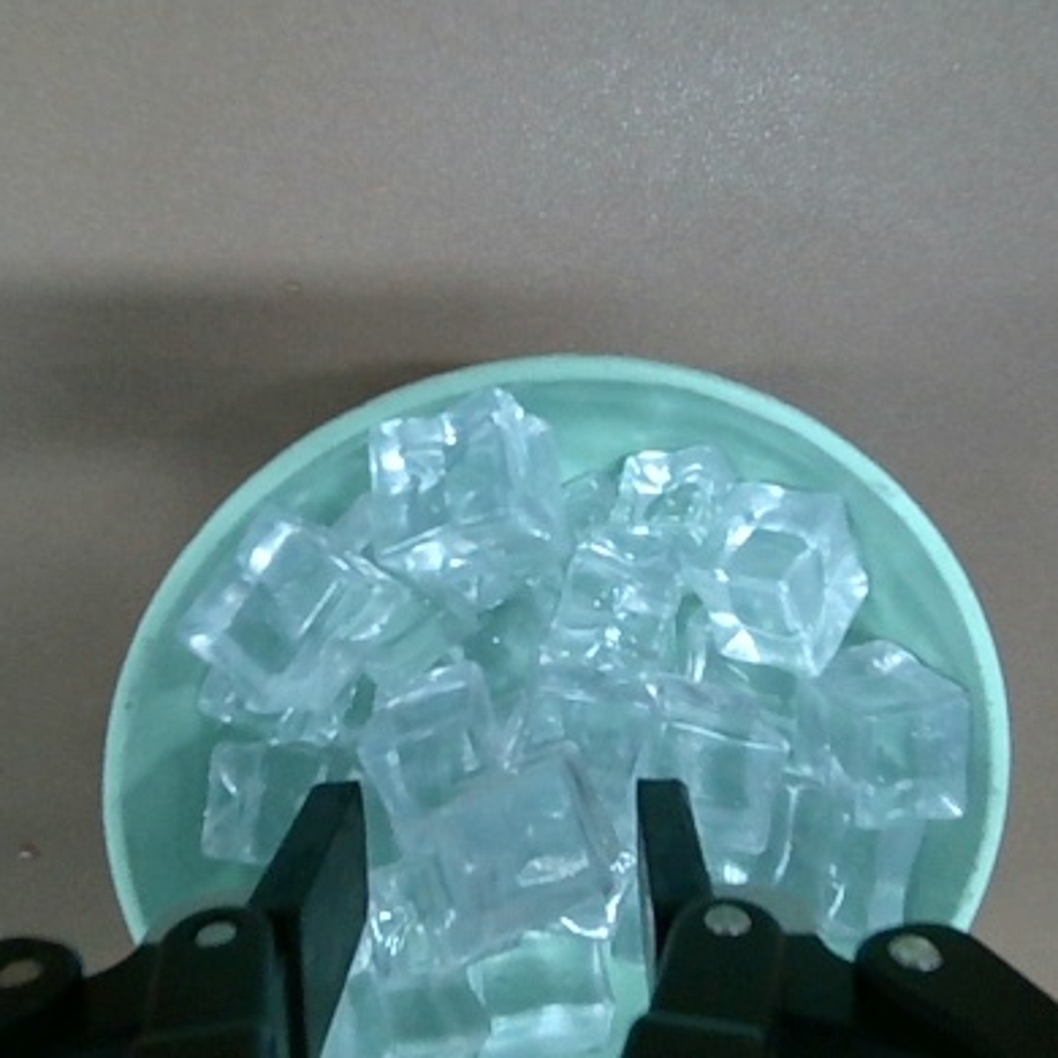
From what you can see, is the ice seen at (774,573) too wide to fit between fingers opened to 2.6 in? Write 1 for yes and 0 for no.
0

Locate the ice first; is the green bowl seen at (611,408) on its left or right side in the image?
left

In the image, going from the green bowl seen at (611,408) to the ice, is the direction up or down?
down

